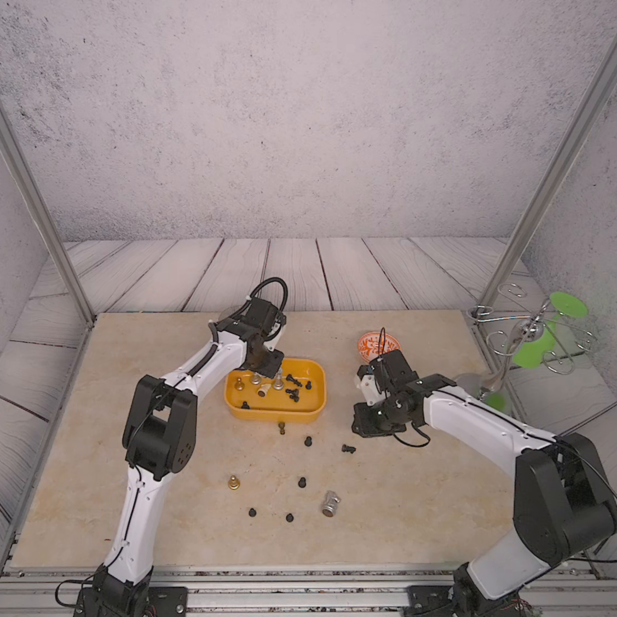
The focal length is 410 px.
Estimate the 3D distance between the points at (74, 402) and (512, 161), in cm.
119.1
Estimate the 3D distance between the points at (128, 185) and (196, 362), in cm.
54.8
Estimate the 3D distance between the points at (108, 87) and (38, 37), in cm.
13.2
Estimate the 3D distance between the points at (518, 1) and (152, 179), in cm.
76.9
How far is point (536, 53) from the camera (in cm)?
77.1
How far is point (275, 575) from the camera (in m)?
0.814
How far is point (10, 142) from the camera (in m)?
0.864
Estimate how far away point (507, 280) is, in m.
1.142
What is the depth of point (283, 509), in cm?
86.8
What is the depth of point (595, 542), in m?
0.463
